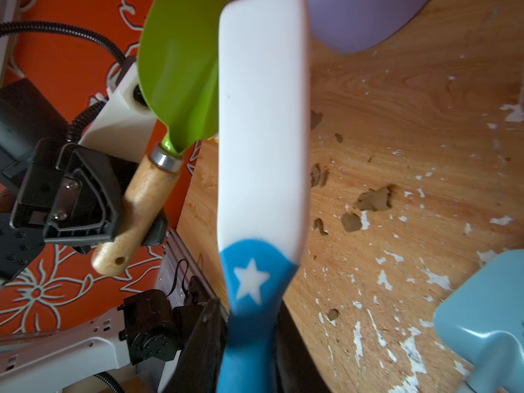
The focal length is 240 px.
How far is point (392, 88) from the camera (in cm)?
26.1
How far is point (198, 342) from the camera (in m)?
0.062
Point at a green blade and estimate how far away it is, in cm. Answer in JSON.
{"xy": [177, 59], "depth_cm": 11.5}
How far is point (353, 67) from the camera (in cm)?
30.7
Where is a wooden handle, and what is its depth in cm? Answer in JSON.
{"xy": [151, 185], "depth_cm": 14.7}
